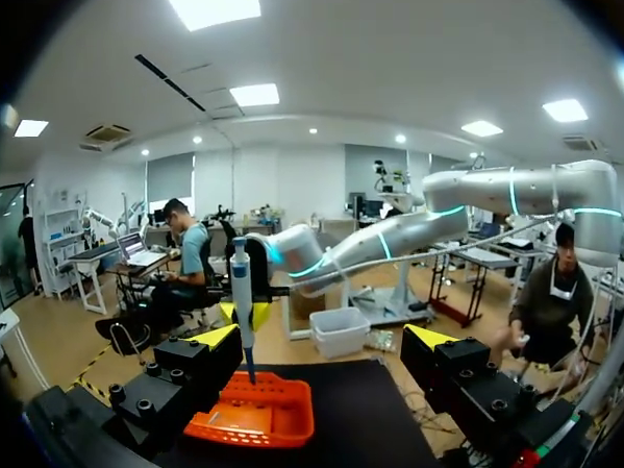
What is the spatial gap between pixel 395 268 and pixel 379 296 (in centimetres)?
153.2

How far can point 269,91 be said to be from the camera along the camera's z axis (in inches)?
91.30

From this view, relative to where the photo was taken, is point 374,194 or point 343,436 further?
point 374,194

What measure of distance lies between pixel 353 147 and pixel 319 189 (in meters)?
1.355

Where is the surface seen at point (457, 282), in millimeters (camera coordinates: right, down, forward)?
(2310, 749, 2898)

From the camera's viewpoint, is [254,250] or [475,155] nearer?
[254,250]

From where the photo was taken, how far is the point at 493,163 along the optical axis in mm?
3764

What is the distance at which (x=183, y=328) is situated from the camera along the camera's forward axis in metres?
1.714

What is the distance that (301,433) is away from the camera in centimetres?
30.4

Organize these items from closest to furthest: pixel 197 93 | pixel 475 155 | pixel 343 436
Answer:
pixel 343 436, pixel 197 93, pixel 475 155

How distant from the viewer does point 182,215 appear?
4.731 ft

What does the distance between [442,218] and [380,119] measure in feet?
11.787

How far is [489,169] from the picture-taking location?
13.81 inches

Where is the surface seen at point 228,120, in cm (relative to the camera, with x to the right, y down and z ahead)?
(-138.4, -189.3, 313.7)

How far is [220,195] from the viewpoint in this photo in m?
4.904

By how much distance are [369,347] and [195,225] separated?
1.676 metres

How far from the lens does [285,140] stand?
463.9cm

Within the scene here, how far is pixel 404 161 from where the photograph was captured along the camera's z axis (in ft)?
16.972

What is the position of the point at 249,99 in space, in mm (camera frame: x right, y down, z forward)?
(-851, -1822, 2505)

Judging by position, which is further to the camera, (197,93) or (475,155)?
(475,155)

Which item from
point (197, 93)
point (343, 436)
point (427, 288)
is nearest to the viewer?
point (343, 436)

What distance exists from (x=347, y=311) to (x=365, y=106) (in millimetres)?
2865

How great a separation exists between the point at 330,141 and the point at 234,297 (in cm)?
502.1
